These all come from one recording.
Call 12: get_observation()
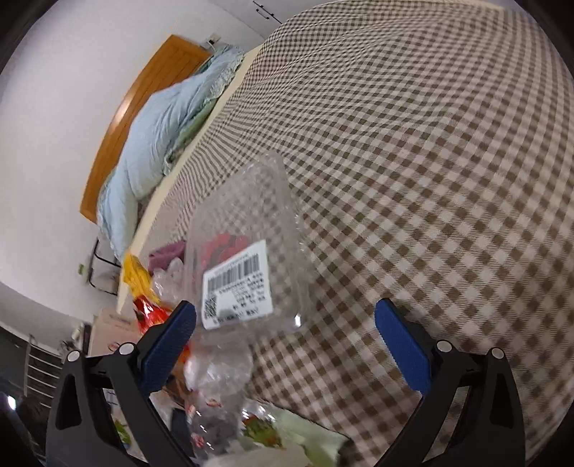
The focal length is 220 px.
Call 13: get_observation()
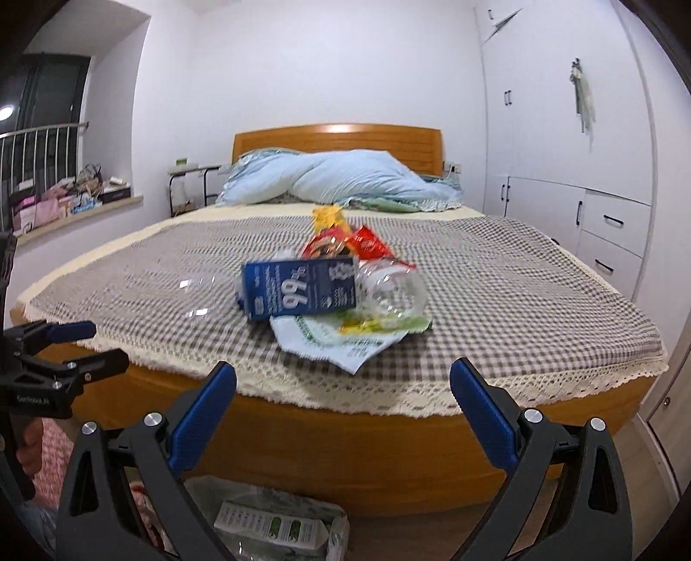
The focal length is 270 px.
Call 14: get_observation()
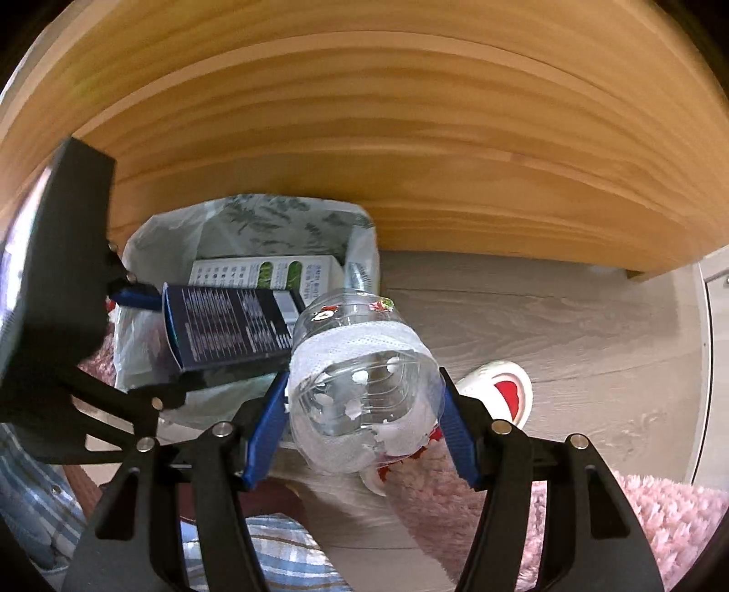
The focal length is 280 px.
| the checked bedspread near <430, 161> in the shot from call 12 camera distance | 117 mm |
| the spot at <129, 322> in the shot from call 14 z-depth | 265 mm |
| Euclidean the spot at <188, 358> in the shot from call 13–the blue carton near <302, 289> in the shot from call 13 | 152 mm |
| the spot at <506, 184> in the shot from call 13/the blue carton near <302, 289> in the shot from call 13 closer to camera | the blue carton near <302, 289> in the shot from call 13 |
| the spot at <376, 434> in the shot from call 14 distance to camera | 114 mm |
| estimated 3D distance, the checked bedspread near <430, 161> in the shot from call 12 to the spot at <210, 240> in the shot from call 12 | 171 mm |
